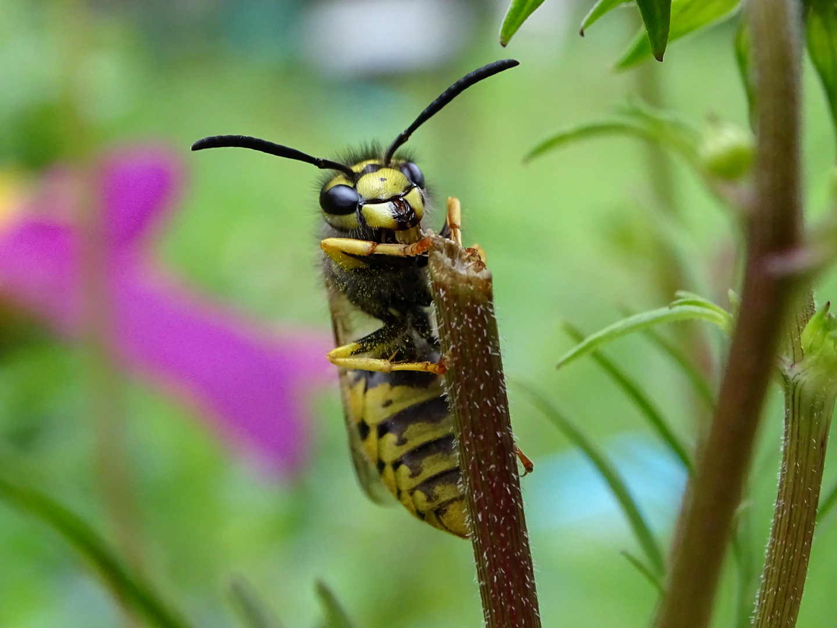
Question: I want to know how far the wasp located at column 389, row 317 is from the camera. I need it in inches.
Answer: 2.1

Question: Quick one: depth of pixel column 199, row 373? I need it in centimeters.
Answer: 7.4

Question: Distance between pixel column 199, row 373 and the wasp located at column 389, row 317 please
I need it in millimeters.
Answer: 24

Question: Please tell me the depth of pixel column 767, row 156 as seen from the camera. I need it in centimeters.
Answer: 3.0

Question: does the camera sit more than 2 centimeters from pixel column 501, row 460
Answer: yes

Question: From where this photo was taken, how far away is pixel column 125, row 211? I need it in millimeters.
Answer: 70

